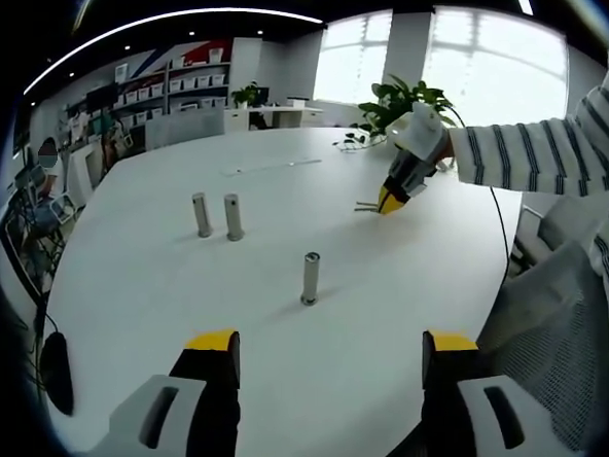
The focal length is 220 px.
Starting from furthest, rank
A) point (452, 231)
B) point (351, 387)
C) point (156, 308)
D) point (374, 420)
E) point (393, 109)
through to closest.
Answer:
1. point (393, 109)
2. point (452, 231)
3. point (156, 308)
4. point (351, 387)
5. point (374, 420)

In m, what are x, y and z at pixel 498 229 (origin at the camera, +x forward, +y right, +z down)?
(0.406, 0.508, -0.006)

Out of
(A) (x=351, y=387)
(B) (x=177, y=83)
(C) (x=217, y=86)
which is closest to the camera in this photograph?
(A) (x=351, y=387)

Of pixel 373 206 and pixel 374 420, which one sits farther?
pixel 373 206

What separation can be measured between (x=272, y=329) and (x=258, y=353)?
2.9cm

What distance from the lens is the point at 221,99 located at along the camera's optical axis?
402.7 cm

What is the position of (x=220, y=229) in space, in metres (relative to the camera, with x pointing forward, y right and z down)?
(0.327, -0.133, 0.000)

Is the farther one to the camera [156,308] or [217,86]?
[217,86]

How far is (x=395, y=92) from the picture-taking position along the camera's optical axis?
69.5 centimetres

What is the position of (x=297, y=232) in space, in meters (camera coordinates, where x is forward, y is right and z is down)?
(0.331, -0.010, 0.005)

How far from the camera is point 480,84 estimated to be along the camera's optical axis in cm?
133.7

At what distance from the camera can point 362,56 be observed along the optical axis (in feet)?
8.376

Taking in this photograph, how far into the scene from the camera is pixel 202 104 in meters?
3.849

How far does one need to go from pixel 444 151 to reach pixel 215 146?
30.49 inches

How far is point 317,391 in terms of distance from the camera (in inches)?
5.70

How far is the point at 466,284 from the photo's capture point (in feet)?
0.815

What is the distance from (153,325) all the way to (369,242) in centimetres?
31.3

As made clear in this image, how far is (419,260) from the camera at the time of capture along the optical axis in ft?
0.954

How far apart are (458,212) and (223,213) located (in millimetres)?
533

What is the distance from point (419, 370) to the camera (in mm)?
155

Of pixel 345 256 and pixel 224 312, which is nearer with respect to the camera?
pixel 224 312

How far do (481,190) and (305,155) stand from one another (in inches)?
28.33

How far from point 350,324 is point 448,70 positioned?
283.3 cm
